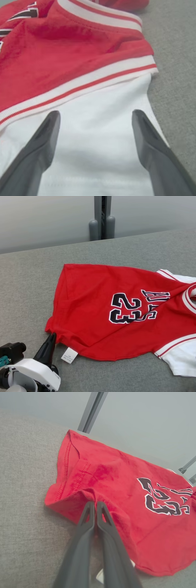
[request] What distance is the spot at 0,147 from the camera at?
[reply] about 12.6 centimeters
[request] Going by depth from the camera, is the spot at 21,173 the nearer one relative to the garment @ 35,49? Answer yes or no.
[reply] yes
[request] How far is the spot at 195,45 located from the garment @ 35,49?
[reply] about 14.4 centimeters
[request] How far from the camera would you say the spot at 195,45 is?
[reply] about 14.7 centimeters
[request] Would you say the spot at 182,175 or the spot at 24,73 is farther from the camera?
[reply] the spot at 24,73
